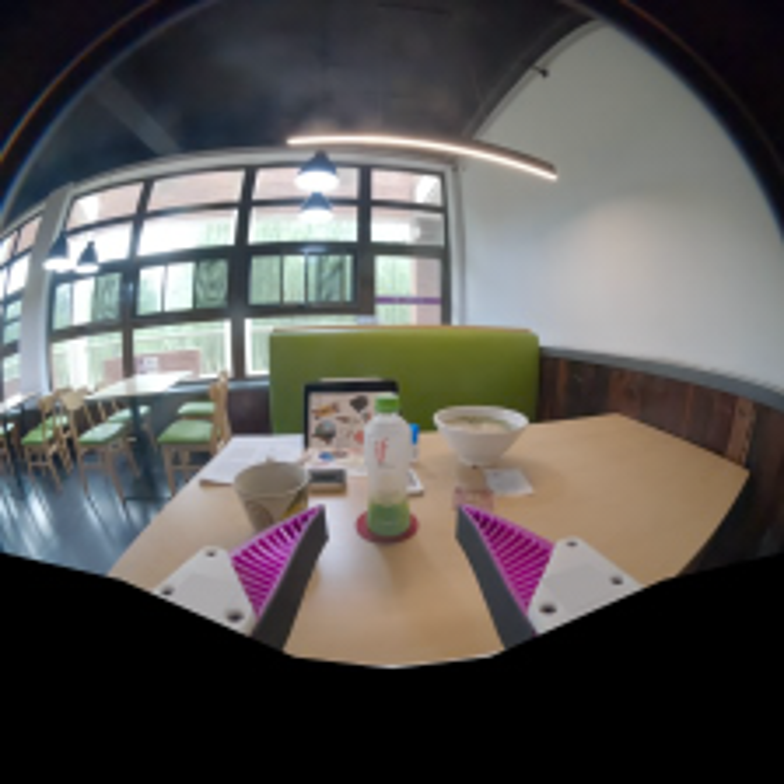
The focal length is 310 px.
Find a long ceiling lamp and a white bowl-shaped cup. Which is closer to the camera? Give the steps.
Long ceiling lamp: at (481, 152), depth: about 95.5 cm
White bowl-shaped cup: at (474, 435), depth: about 53.8 cm
Depths: 53.8 < 95.5
Closer to the camera: white bowl-shaped cup
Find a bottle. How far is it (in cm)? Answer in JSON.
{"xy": [386, 435], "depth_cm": 36.0}
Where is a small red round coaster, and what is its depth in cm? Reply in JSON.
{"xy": [362, 530], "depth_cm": 39.8}
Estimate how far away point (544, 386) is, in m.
1.454
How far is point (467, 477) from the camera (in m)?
0.562
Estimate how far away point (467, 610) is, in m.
0.244
